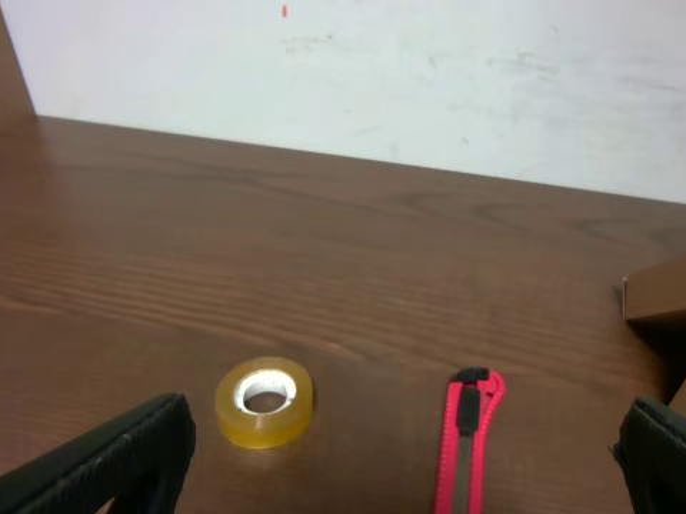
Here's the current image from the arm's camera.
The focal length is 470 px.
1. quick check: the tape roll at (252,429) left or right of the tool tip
The side of the gripper that the tape roll at (252,429) is on is the left.
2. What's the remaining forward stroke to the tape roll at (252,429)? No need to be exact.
To be level with the tape roll at (252,429), the gripper must still advance 5 in.
